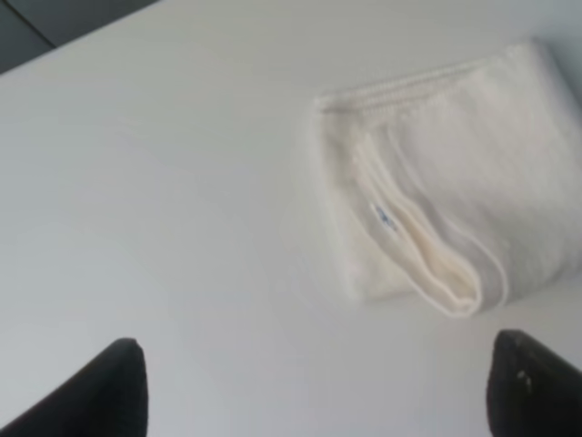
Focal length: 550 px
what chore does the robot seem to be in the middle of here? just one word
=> folding
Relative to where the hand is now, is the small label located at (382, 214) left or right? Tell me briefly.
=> The small label located at (382, 214)? right.
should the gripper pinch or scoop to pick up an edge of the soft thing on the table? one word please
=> pinch
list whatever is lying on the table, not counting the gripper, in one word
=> cloth
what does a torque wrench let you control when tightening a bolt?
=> how tight it gets
